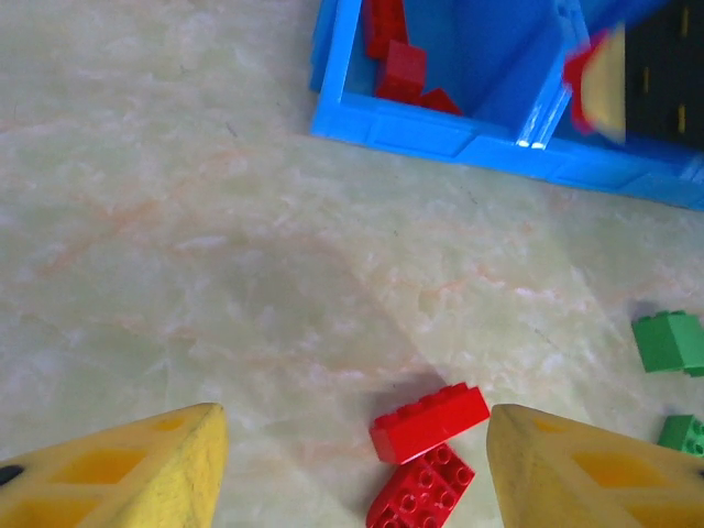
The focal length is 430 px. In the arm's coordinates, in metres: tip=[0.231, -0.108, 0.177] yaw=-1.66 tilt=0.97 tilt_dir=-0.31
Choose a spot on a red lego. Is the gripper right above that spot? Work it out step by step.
Red lego: pixel (404, 433)
Going straight down, the gripper lands at: (267, 432)
Offset right in the picture ≈ 0.070 m
Offset up in the picture ≈ 0.000 m
Picture right, in the arm's axes = (cos(yaw), sin(yaw)) = (cos(-1.66), sin(-1.66)) = (-0.089, -0.996)
Picture up, in the arm's axes = (-sin(yaw), cos(yaw)) = (0.996, -0.089)
Move = offset right × picture right + offset up × picture up = 0.070 × (-0.089, -0.996) + 0.000 × (0.996, -0.089) = (-0.006, -0.070) m
Target = tip + move = (0.231, -0.108) + (-0.006, -0.070) = (0.225, -0.178) m
Distance to move = √((-0.006)² + (-0.070)²) = 0.070 m
Lined up (within 0.02 m)? 0.070 ≥ 0.02, so no
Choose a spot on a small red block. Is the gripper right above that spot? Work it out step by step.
Small red block: pixel (402, 72)
Going straight down, the gripper lands at: (267, 432)
Offset right in the picture ≈ 0.073 m
Offset up in the picture ≈ 0.254 m
Picture right, in the arm's axes = (cos(yaw), sin(yaw)) = (cos(-1.66), sin(-1.66)) = (-0.089, -0.996)
Picture up, in the arm's axes = (-sin(yaw), cos(yaw)) = (0.996, -0.089)
Move = offset right × picture right + offset up × picture up = 0.073 × (-0.089, -0.996) + 0.254 × (0.996, -0.089) = (0.246, -0.095) m
Target = tip + move = (0.231, -0.108) + (0.246, -0.095) = (0.477, -0.203) m
Distance to move = √(0.246² + (-0.095)²) = 0.264 m
Lined up (within 0.02 m)? 0.264 ≥ 0.02, so no
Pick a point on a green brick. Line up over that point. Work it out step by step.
Green brick: pixel (668, 336)
Going straight down, the gripper lands at: (267, 432)
Offset right in the picture ≈ 0.286 m
Offset up in the picture ≈ 0.073 m
Picture right, in the arm's axes = (cos(yaw), sin(yaw)) = (cos(-1.66), sin(-1.66)) = (-0.089, -0.996)
Picture up, in the arm's axes = (-sin(yaw), cos(yaw)) = (0.996, -0.089)
Move = offset right × picture right + offset up × picture up = 0.286 × (-0.089, -0.996) + 0.073 × (0.996, -0.089) = (0.047, -0.291) m
Target = tip + move = (0.231, -0.108) + (0.047, -0.291) = (0.278, -0.399) m
Distance to move = √(0.047² + (-0.291)²) = 0.295 m
Lined up before the move (within 0.02 m)? 0.295 ≥ 0.02, so no
